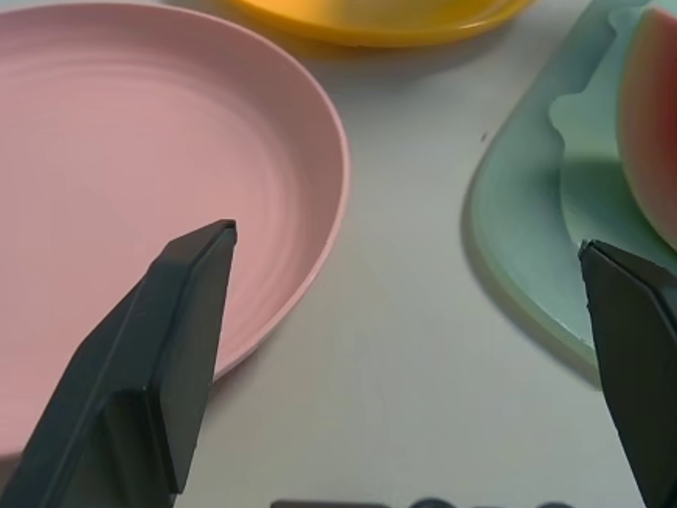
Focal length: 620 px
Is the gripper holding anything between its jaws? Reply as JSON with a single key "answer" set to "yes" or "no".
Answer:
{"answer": "no"}
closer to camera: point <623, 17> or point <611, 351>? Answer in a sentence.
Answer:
Of the two, point <623, 17> and point <611, 351>, the one nearest the camera is point <611, 351>.
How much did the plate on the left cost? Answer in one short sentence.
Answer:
I can't tell its price from the photo.
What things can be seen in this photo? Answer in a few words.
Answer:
Pink plate, yellow dish, pale green dish, rounded red object, dark gripper jaws
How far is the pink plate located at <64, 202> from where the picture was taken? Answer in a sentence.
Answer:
Relative to the camera, the pink plate located at <64, 202> sits at a depth of 23.2 cm.
